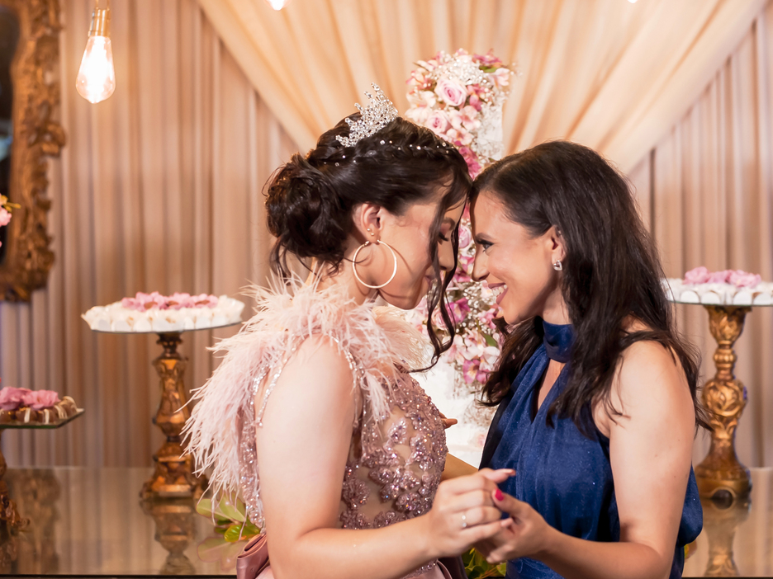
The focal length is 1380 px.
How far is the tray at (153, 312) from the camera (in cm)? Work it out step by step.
Endpoints: (83, 313), (241, 312)
Physical span ≈ 32.9 cm
Span in the image = √((241 - 83)² + (313 - 312)²) = 158 px
Distance = focal length · physical span / span in the image = 1380 · 32.9 / 158 = 287.4 cm
